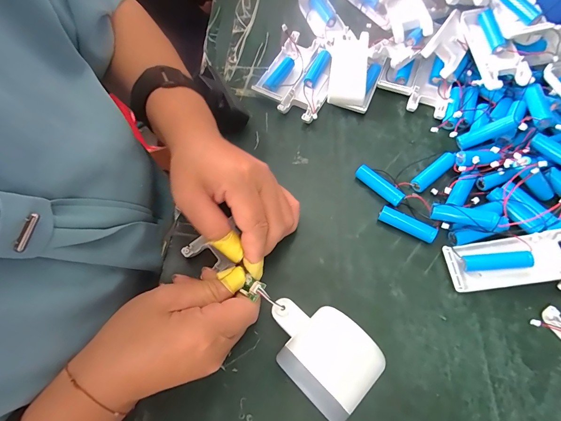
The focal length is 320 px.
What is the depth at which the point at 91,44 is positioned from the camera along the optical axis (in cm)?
27.3

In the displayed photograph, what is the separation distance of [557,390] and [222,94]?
376 mm

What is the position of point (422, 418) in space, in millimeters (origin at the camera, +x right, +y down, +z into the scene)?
(105, 153, 234)

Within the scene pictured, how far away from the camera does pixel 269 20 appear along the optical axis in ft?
1.363

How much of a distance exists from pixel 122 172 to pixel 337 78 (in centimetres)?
24.1

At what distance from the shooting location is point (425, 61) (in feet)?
1.188

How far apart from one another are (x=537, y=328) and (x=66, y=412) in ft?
1.119

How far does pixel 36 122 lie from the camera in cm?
20.4

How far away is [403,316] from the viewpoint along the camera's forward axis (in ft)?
0.867

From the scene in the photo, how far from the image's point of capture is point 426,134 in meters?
0.335

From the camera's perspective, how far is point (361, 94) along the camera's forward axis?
33.0 cm

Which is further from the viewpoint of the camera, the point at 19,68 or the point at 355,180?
the point at 355,180

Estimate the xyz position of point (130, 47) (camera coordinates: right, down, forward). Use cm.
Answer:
(-14.5, -15.7, 30.6)

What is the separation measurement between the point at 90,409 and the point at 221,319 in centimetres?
9.2

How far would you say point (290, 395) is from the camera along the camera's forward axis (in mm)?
242

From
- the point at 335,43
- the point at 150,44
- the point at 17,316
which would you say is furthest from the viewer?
the point at 335,43

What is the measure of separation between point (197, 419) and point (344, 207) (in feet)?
0.699

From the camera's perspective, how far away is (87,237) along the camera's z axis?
0.230 metres

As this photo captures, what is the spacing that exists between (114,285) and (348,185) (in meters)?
0.227

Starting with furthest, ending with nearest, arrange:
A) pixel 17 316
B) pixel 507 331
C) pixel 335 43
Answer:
pixel 335 43, pixel 507 331, pixel 17 316

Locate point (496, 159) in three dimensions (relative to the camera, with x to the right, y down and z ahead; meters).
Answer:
(0.199, -0.047, 0.292)
